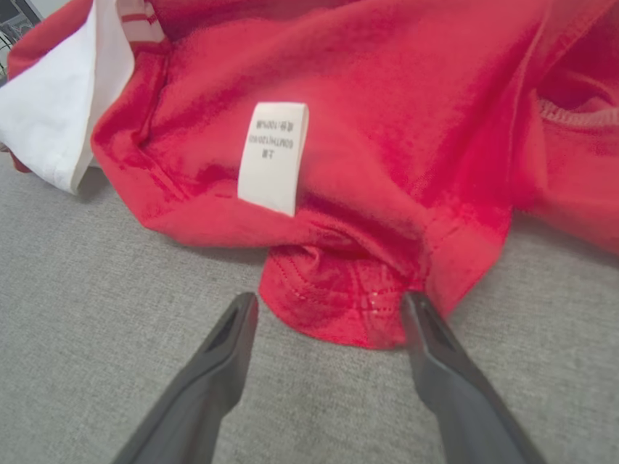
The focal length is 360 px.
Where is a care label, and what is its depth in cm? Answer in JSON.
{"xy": [273, 157], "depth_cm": 10.7}
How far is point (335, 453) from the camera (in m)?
0.094
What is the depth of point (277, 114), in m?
0.104
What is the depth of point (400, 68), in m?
0.129
